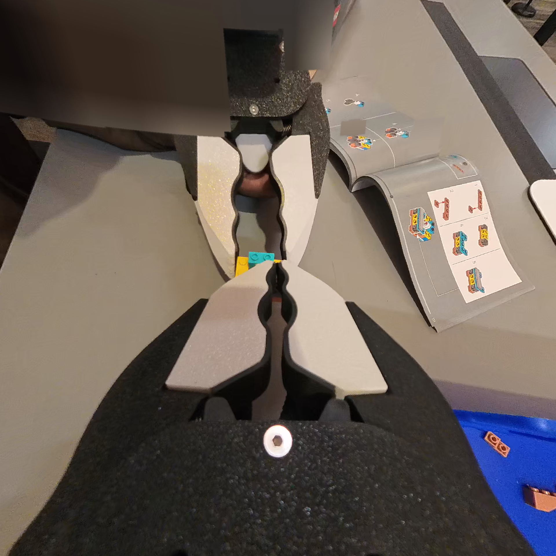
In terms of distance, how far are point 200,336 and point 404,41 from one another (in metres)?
0.580

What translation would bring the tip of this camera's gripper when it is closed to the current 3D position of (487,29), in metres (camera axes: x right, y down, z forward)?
(0.394, -0.458, 0.294)

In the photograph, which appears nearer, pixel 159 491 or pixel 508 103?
pixel 159 491

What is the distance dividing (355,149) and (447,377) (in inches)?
9.57

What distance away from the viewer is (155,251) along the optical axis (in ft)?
0.714

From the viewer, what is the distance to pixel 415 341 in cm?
20.8

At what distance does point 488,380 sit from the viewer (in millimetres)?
201

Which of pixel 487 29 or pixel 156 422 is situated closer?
pixel 156 422

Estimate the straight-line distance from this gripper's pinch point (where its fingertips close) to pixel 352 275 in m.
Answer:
0.110

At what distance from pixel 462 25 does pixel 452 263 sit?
21.01 inches

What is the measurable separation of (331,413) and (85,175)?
31.3cm

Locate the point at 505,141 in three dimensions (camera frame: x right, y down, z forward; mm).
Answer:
(314, -188, 322)

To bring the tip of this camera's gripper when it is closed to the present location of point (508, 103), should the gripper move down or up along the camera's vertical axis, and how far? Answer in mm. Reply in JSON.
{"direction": "up", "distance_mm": 259}

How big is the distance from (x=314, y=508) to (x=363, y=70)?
49.1 cm

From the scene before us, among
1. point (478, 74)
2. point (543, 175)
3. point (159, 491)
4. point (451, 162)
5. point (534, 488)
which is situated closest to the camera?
point (159, 491)

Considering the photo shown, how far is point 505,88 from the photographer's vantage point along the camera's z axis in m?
0.370

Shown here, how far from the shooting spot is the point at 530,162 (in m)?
0.310

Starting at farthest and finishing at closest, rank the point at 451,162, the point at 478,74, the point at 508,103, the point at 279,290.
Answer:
the point at 478,74 > the point at 508,103 > the point at 451,162 > the point at 279,290

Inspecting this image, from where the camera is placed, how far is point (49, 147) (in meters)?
0.251

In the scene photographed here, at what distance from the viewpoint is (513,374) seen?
20.4cm

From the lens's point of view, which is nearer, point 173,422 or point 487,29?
point 173,422

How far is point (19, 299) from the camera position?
0.191 metres

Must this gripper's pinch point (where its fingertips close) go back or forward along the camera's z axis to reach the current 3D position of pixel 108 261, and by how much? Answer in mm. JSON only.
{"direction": "forward", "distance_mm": 66}

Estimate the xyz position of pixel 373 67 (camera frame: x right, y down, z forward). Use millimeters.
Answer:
(147, -325, 360)

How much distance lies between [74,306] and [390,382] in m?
0.237

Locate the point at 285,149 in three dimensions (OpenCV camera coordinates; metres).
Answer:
(0.005, -0.083, 0.150)

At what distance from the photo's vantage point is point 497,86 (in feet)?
1.219
